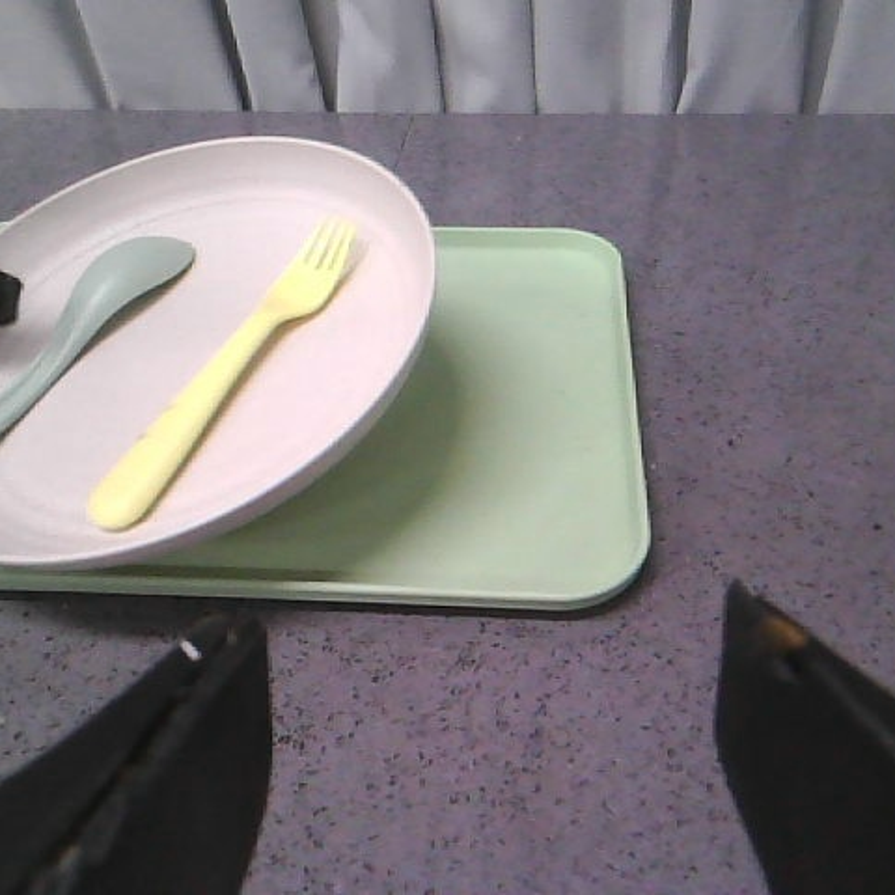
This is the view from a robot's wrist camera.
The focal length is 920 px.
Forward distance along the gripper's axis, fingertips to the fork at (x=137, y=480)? Roughly 0.216 metres ahead of the tips.
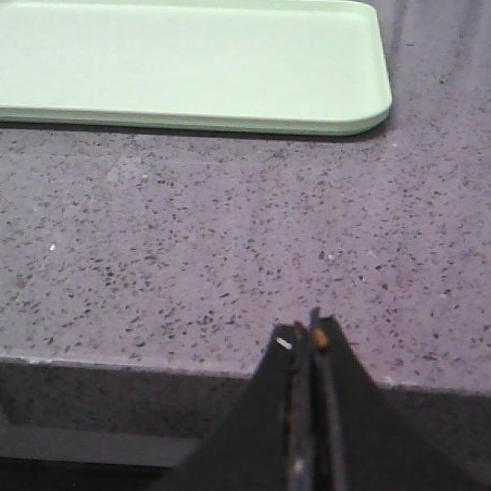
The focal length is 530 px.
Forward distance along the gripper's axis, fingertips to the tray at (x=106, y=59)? Roughly 0.313 metres ahead of the tips.
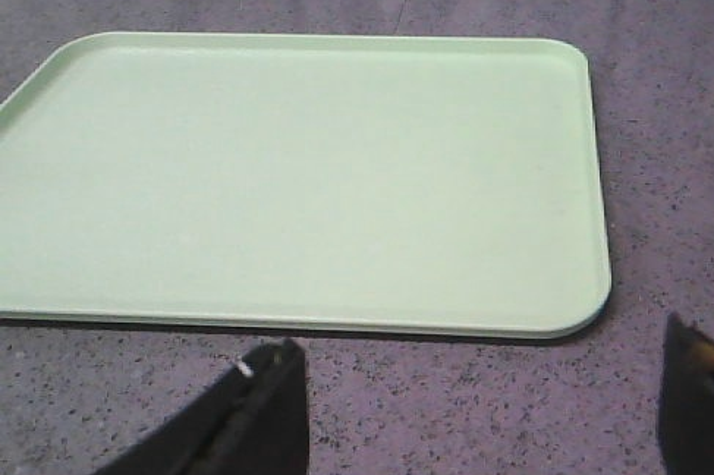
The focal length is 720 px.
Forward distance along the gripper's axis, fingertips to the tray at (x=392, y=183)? Roughly 0.287 metres ahead of the tips.
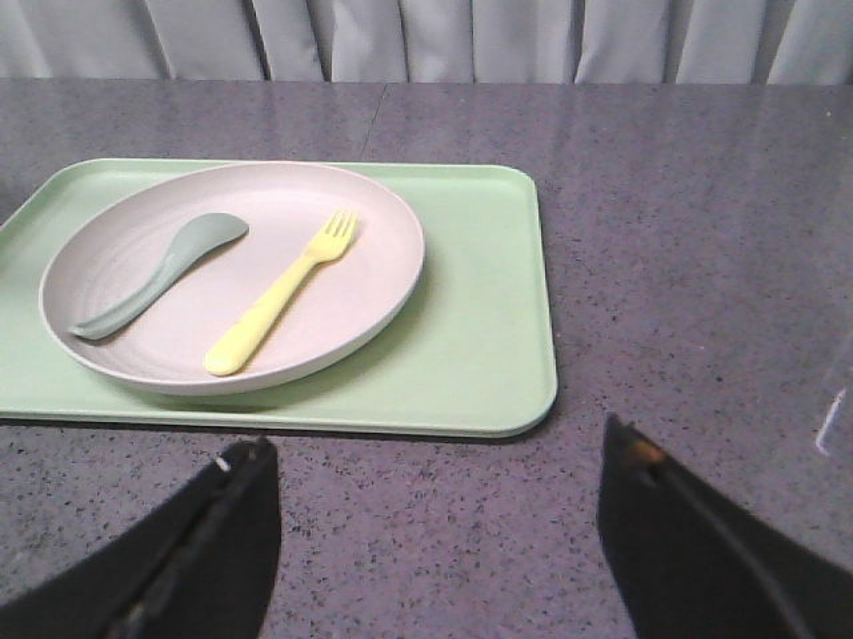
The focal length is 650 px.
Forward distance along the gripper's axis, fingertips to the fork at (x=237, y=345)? Roughly 0.240 metres ahead of the tips.
